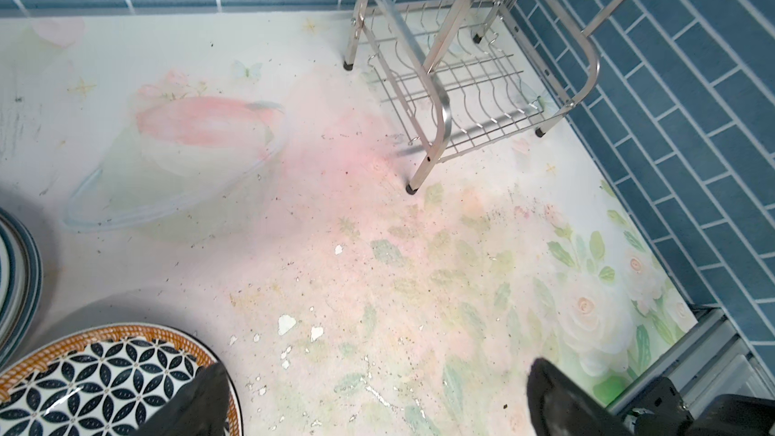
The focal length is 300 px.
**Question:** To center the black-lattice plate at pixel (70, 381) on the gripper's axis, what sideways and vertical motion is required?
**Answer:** left 10.2 inches and down 6.3 inches

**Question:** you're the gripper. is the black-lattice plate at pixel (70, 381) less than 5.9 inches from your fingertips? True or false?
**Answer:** false

